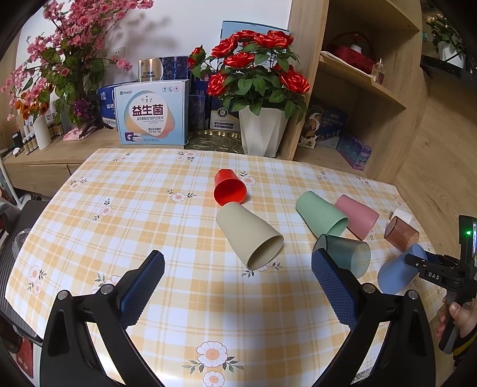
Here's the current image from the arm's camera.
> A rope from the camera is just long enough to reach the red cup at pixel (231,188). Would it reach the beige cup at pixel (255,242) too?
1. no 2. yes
2
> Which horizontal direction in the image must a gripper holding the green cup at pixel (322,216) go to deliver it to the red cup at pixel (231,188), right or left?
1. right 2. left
2
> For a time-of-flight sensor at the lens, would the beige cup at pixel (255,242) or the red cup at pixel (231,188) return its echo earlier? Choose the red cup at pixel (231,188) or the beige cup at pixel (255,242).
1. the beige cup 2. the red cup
1
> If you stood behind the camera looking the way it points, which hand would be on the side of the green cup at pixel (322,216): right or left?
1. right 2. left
1
